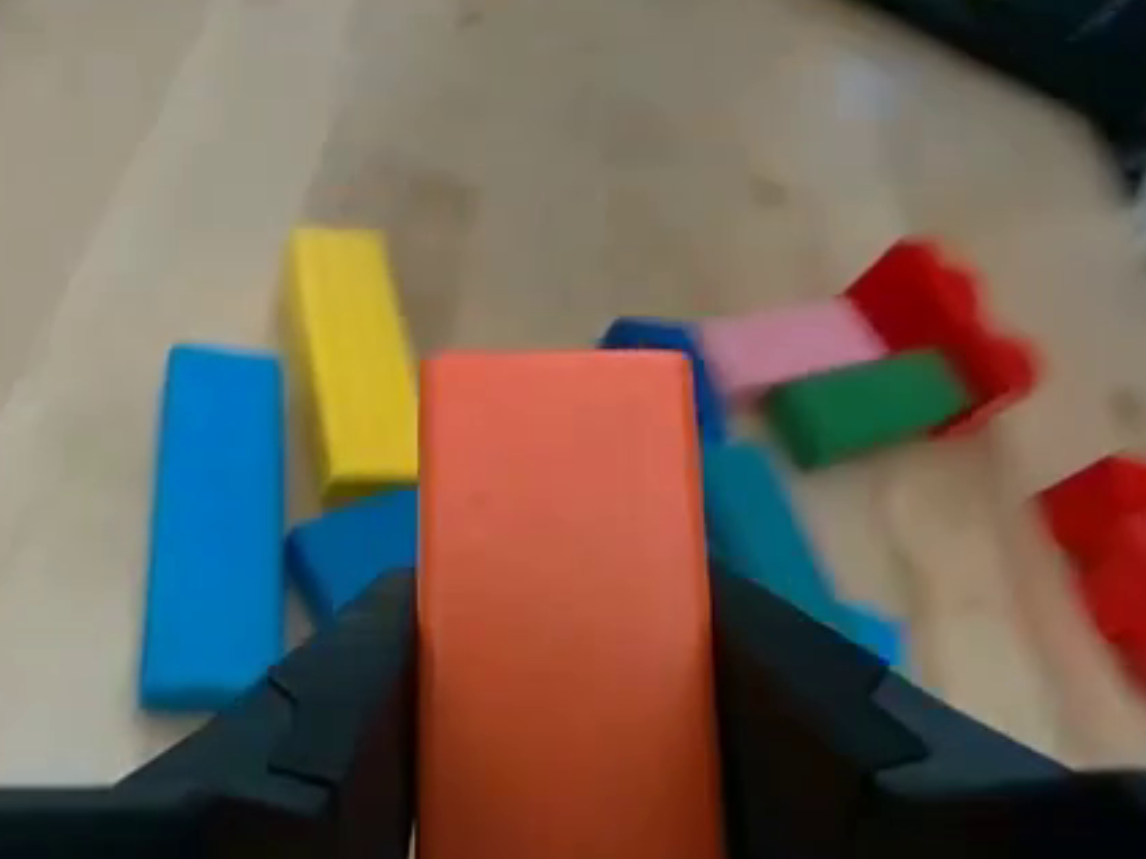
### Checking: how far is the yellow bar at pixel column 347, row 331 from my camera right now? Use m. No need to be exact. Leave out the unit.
0.21

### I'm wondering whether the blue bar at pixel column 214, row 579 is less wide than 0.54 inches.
No.

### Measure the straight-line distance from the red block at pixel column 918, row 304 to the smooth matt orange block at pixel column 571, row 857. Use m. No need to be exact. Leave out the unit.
0.27

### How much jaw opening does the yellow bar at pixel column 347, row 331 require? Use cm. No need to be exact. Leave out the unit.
3

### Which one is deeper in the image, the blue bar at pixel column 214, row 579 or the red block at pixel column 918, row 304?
red block

